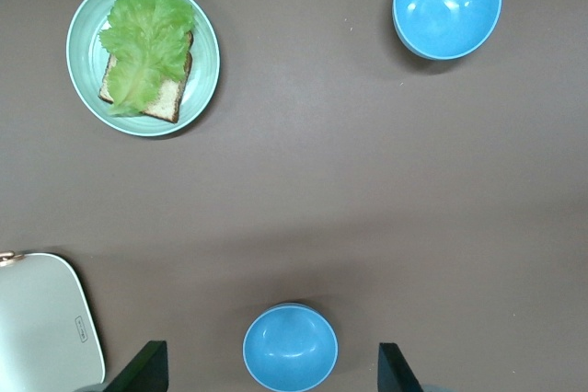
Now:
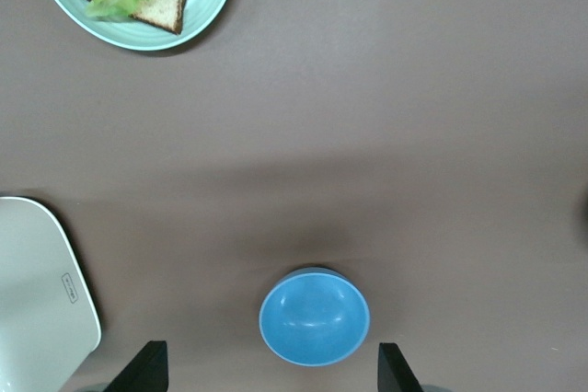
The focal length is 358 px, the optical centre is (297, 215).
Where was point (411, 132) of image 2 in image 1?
[361, 187]
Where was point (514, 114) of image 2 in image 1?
[441, 170]
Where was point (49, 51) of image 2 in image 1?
[77, 139]
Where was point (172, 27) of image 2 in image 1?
[171, 118]
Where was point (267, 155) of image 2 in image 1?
[246, 211]
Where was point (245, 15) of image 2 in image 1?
[225, 107]
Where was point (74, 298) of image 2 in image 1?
[85, 338]
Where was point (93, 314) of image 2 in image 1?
[98, 352]
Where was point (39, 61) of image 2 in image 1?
[69, 146]
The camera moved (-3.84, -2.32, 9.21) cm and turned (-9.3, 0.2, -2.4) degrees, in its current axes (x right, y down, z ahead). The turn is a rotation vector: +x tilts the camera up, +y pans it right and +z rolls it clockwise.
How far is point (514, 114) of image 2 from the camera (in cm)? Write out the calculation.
Match in image 1: (441, 170)
Lens distortion: small
Corrected for the turn = (441, 170) rotated by (9.3, -0.2, 2.4) degrees = (447, 116)
Disparity in x = 447 − 514 = -67 px
Pixels from centre = 447 − 297 = 150 px
Depth = (focal length × move right − pixels from centre × move ahead) / disparity = (358 × (-3.84) − 150 × 9.21) / (-67) = (-1374.72 − 1381.5) / (-67) = -2756.22 / (-67) = 41.1 cm
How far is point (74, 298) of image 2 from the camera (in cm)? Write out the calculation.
Match in image 1: (85, 338)
Lens distortion: small
Corrected for the turn = (85, 338) rotated by (9.3, -0.2, 2.4) degrees = (88, 268)
Disparity in y = 268 − 298 = -30 px
Pixels from centre = 268 − 215 = 53 px
Depth = (focal length × move down − pixels from centre × move ahead) / disparity = (358 × (-2.32) − 53 × 9.21) / (-30) = (-830.56 − 488.13) / (-30) = -1318.69 / (-30) = 44.0 cm
